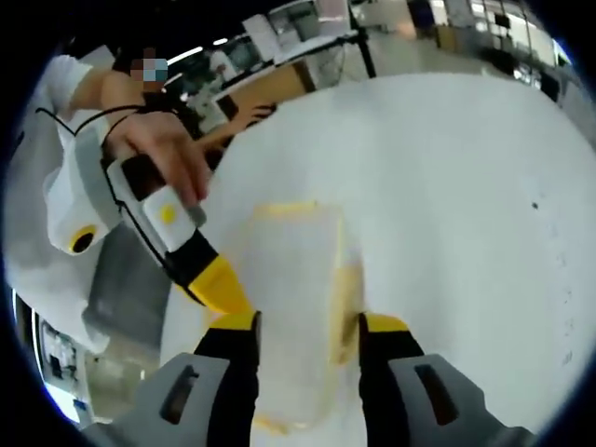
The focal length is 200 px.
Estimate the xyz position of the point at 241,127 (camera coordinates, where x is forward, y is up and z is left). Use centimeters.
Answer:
(51.7, 29.9, 19.3)

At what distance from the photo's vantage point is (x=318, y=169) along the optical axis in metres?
0.288

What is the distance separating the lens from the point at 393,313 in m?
0.152

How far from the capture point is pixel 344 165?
272 millimetres

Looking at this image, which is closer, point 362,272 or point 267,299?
point 362,272

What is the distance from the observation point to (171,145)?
0.109 meters

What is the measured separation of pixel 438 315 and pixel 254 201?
292 mm

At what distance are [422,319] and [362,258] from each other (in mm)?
87

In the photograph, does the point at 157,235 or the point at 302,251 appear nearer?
the point at 157,235

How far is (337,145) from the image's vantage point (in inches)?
11.91

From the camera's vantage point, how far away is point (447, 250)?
15.7cm

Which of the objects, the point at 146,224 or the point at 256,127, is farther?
the point at 256,127

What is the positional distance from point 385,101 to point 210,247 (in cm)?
41.9

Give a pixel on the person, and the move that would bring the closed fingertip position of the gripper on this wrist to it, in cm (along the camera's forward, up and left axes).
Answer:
(160,142), offset (-2.8, 11.4, 11.2)

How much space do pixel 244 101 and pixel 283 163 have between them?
1816 mm

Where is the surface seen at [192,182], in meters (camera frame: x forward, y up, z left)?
(0.126, 0.032, 0.083)

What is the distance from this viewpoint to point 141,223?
3.27 inches

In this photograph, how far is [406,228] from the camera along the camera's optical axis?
7.39 inches
